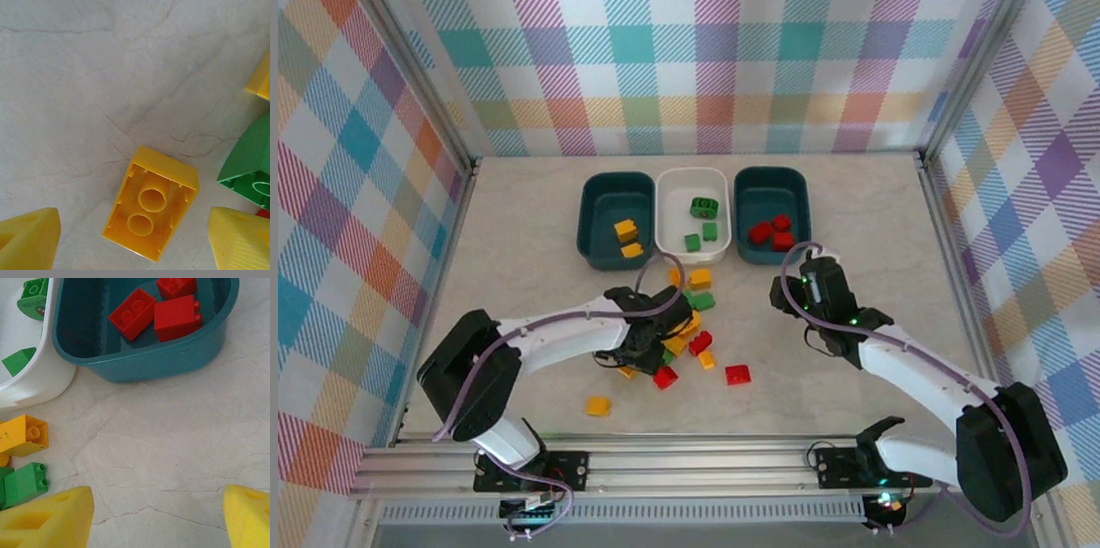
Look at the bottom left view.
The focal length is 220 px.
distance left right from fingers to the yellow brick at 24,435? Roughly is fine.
left 13 cm

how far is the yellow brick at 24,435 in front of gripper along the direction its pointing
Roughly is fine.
around 12 cm

